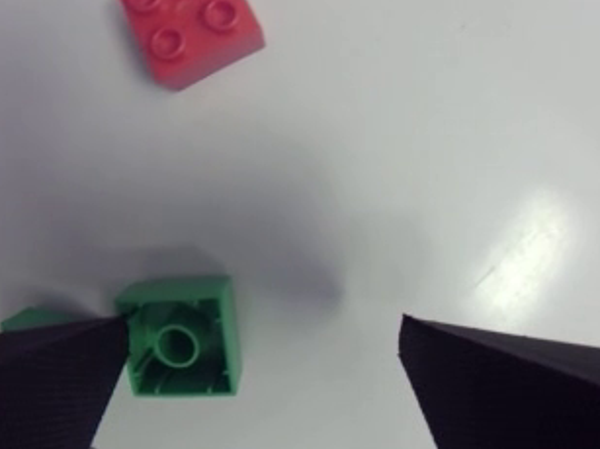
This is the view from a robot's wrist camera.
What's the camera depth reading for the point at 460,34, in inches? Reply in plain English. The scene depth at the point at 460,34 is 5.0 inches.
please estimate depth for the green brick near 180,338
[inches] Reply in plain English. The distance from the camera to the green brick near 180,338 is 4.9 inches.
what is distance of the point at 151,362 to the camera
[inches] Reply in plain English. The point at 151,362 has a depth from the camera of 5.0 inches.
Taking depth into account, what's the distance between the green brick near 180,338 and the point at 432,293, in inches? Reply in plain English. Between the green brick near 180,338 and the point at 432,293, the distance is 3.2 inches.
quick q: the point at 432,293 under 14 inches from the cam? yep
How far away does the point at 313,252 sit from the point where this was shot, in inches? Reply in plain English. The point at 313,252 lies at roughly 5.4 inches from the camera.
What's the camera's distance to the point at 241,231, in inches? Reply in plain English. The range from the camera to the point at 241,231 is 5.3 inches.
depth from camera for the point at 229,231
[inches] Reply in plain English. By my estimate, the point at 229,231 is 5.3 inches from the camera.
